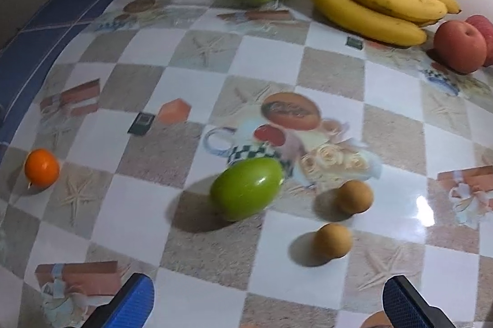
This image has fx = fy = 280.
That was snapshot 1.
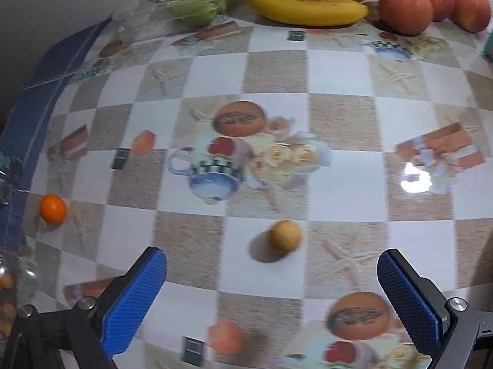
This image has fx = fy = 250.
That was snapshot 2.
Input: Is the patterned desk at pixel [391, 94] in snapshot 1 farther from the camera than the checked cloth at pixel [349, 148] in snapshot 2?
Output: Yep
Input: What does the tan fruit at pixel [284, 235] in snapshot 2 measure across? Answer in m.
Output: 0.026 m
